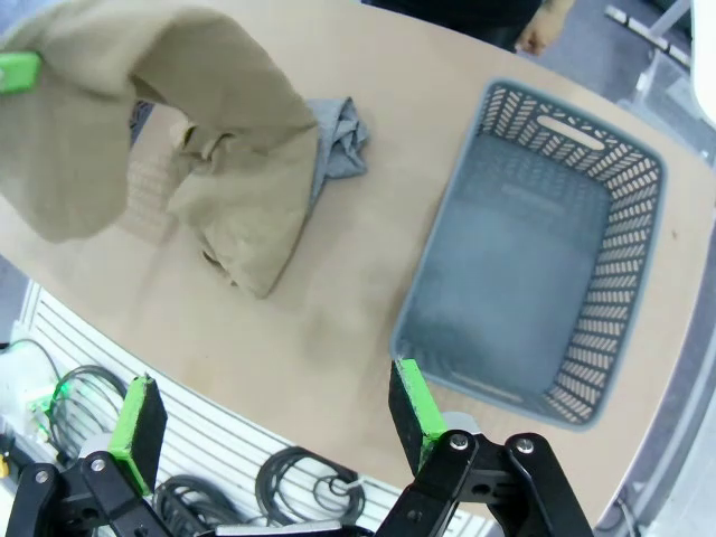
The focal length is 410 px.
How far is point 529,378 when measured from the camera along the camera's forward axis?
0.450 metres

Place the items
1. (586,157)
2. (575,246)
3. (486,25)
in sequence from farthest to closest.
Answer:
(486,25) > (575,246) > (586,157)

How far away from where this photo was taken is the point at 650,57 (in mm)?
1271

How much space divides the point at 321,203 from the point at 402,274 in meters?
0.131

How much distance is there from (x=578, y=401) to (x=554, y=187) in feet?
0.844

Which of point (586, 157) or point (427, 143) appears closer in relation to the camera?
point (586, 157)

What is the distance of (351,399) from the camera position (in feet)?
1.566

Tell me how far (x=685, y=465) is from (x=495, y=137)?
63.86 inches

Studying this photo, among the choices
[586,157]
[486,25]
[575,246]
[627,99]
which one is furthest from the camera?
[627,99]

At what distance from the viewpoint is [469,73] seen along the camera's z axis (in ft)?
1.578

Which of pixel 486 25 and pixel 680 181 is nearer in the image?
pixel 680 181

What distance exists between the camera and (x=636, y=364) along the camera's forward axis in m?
0.436

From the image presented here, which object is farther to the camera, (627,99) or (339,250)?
(627,99)

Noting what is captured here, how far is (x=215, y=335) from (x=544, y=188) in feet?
1.487

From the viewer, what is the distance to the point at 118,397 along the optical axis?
2.146 feet

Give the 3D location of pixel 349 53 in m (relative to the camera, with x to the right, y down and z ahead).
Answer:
(-0.010, -0.306, 0.500)

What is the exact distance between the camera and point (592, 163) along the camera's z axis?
41.7 cm

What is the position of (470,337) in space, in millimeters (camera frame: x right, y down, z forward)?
(132, 70, 461)

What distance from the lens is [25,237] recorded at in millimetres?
547

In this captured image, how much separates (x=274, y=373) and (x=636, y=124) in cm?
59.9

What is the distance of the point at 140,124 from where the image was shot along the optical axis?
1.718 feet

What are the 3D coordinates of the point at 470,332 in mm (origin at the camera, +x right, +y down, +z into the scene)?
(132, 65, 461)

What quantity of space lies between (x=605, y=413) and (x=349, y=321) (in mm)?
353
